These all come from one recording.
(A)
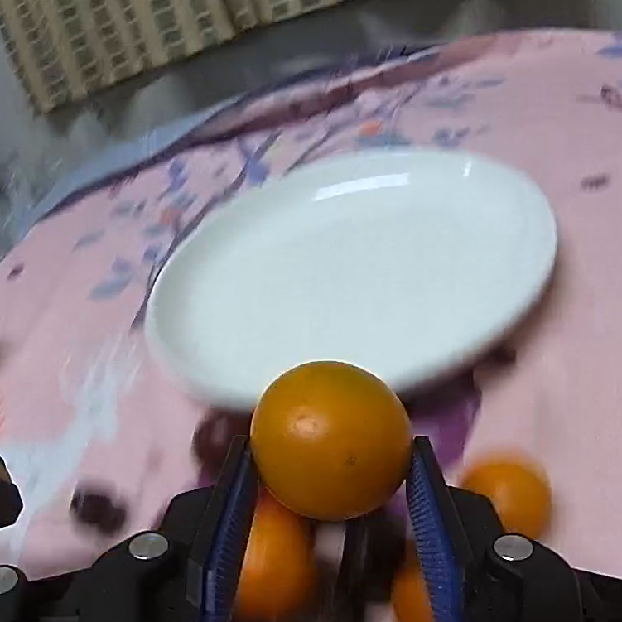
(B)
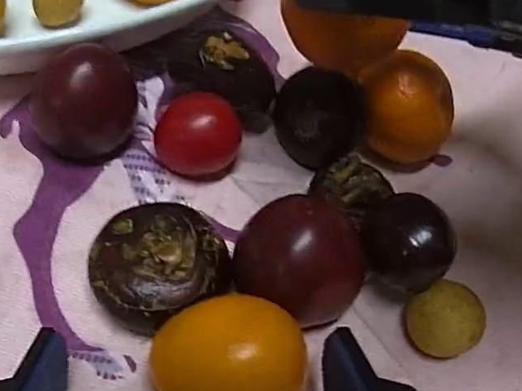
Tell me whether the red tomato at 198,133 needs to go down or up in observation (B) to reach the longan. down
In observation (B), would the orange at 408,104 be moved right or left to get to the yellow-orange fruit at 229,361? left
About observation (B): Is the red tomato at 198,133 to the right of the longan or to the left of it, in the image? left
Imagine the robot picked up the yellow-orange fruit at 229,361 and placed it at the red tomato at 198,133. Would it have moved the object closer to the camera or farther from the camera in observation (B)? farther
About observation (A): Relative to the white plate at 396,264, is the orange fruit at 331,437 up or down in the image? down
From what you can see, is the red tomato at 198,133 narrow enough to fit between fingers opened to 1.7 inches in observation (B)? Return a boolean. true
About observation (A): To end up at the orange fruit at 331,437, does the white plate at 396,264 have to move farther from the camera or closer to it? closer
